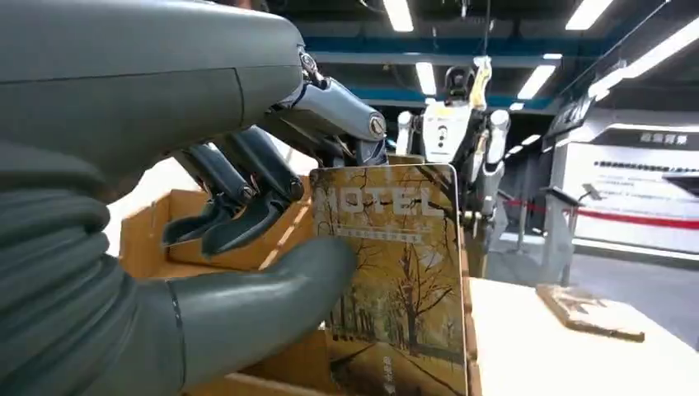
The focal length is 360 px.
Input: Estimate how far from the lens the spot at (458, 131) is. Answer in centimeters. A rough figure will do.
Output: 233 centimeters, roughly.
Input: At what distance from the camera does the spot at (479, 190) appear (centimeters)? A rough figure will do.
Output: Maybe 238 centimeters.
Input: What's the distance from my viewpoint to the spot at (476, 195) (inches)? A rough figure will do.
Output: Somewhere near 95 inches.
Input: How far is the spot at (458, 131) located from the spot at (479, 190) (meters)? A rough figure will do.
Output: My estimate is 0.42 meters.
